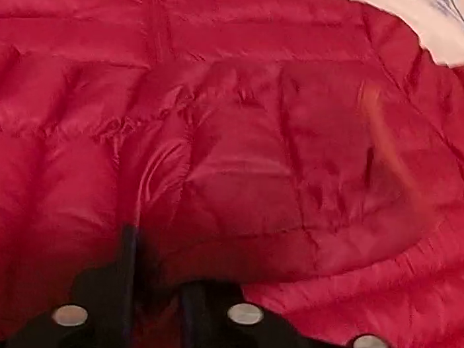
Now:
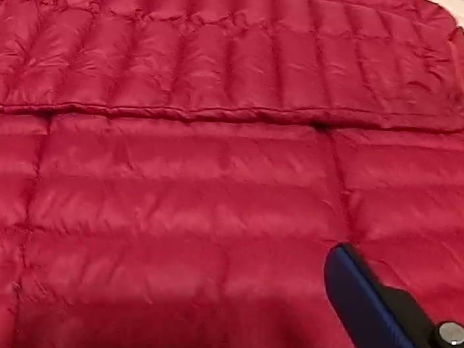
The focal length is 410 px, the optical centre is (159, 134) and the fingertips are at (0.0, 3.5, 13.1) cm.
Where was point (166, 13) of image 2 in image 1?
out of view
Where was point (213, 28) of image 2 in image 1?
[15, 144]
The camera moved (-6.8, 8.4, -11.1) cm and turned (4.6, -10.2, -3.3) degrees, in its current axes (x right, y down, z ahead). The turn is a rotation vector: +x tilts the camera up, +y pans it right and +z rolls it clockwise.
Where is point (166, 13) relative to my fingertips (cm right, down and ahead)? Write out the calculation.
Match in image 1: out of view, so can't triangulate
Depth: about 28.9 cm
Right of the camera: about 0.5 cm
Down from the camera: about -8.8 cm
From the fingertips = (right, down, depth) - fingertips = (0.5, -8.8, 28.9) - (0.0, 3.5, 13.1) = (0.5, -12.3, 15.8) cm
If I closed now, would that point be between the fingertips? no
